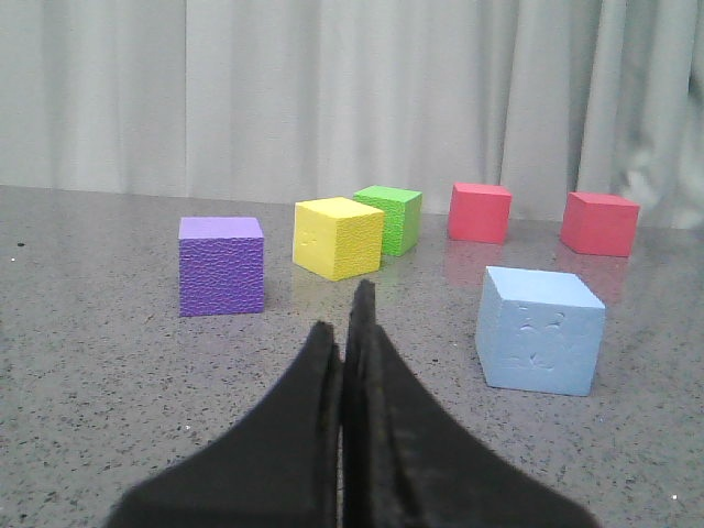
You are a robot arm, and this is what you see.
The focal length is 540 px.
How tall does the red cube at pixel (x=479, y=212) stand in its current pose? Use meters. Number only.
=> 0.059
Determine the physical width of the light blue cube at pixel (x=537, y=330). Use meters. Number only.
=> 0.077
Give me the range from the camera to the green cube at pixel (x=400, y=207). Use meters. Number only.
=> 0.555
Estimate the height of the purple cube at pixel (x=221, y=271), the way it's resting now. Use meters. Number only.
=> 0.061
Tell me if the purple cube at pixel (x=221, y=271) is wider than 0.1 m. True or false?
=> False
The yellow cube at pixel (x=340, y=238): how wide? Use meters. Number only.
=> 0.084
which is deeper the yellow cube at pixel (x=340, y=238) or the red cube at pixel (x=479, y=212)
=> red cube
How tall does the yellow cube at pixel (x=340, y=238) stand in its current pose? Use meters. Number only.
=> 0.060
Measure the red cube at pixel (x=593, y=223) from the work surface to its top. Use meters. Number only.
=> 0.060
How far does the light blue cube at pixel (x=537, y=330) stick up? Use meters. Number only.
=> 0.059
